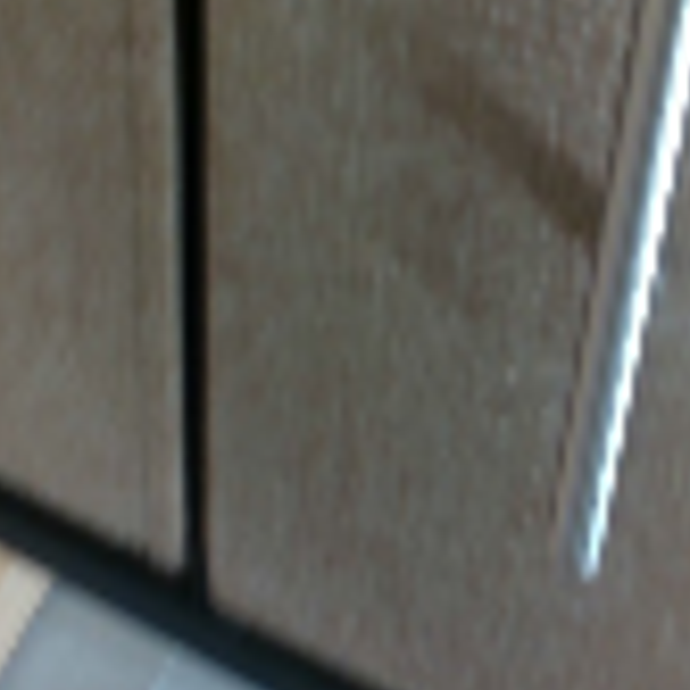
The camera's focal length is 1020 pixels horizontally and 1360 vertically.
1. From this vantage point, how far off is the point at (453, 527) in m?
0.265
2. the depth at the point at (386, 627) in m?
0.287
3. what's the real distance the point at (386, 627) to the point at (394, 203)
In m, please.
0.098
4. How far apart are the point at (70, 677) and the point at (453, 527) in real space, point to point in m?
0.519
